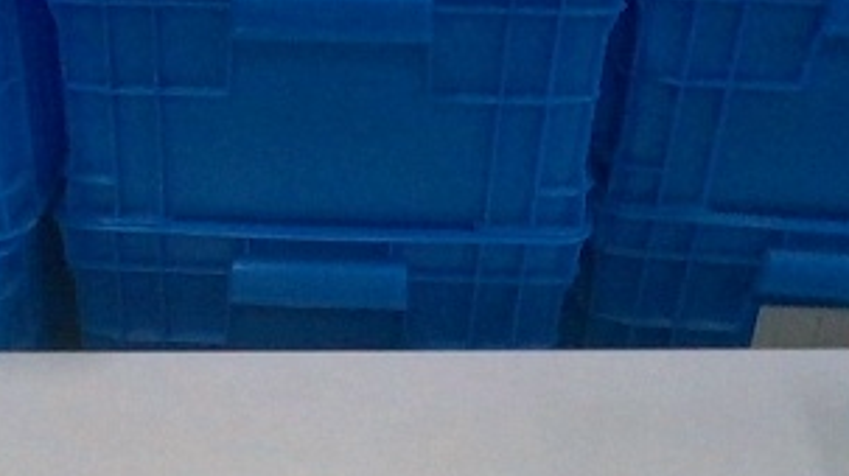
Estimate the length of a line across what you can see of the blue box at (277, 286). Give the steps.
Actual size ~ 29.1 cm
Edge pixels: (77, 279), (564, 298)
Size in pixels = sqrt((564 - 77)**2 + (298 - 279)**2) = 487 px
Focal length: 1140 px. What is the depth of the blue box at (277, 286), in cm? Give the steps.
Distance = focal length * actual size / size in pixels = 1140 * 29.1 / 487 = 68.1 cm
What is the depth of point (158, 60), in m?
0.61
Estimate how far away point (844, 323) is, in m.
0.70
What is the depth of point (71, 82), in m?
0.62
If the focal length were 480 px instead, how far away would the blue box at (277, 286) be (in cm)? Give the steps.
Distance = focal length * actual size / size in pixels = 480 * 29.1 / 487 = 28.7 cm
